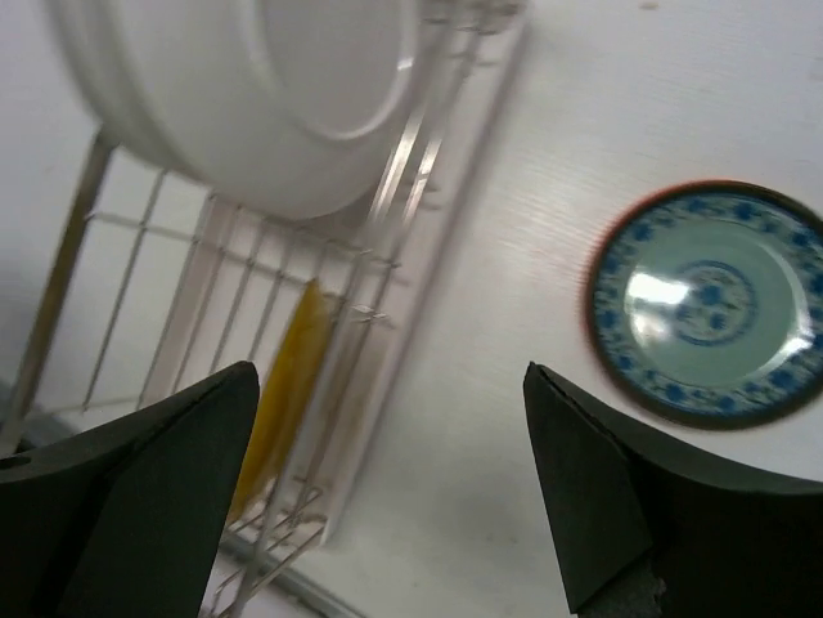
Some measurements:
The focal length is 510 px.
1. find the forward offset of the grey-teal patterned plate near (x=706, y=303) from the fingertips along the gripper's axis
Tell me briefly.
0.123 m forward.
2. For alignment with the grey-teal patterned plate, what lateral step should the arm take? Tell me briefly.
My estimate is 0.190 m right.
